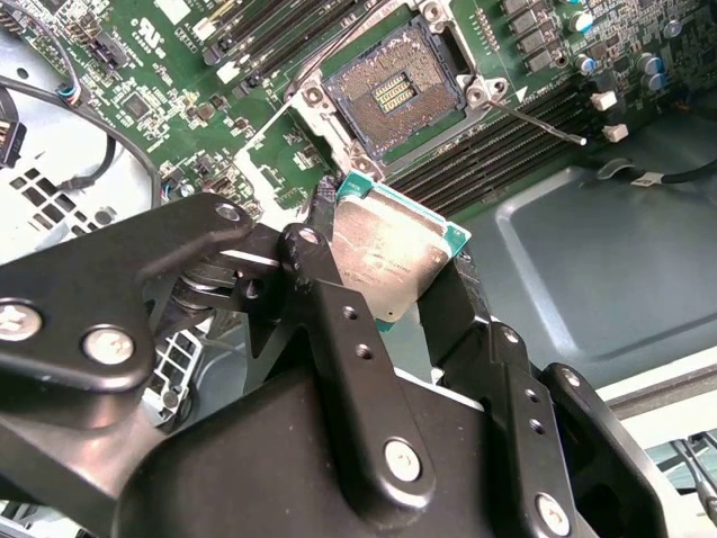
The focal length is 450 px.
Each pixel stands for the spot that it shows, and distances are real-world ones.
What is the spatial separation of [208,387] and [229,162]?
16.6 cm

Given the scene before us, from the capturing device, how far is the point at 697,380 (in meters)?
0.14

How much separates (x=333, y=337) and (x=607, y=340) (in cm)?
14.1

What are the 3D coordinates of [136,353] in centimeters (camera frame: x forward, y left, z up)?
(6.2, 3.1, -1.2)

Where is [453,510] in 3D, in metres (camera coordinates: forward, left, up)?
(0.068, -0.014, -0.037)

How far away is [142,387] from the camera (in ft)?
0.20

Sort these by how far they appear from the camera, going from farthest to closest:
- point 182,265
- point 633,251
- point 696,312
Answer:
point 633,251, point 696,312, point 182,265

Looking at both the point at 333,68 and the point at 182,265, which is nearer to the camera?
the point at 182,265

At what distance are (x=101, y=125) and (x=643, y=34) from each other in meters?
0.28

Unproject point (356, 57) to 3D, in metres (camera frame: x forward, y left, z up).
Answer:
(0.223, 0.001, 0.106)

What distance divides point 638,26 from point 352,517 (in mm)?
258

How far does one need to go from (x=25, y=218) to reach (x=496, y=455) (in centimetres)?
27.8

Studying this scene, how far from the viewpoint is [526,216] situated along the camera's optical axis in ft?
0.85

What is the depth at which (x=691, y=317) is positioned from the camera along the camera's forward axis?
162mm

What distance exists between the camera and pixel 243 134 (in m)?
0.25

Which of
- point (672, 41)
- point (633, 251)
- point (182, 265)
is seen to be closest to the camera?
point (182, 265)

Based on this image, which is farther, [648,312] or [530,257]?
[530,257]

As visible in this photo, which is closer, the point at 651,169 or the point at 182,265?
the point at 182,265

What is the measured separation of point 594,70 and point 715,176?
7.6 cm

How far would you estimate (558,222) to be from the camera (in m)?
0.24

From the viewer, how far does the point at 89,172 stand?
26.9cm

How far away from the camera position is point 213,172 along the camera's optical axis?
0.26m

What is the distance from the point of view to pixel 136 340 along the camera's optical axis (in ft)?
0.21
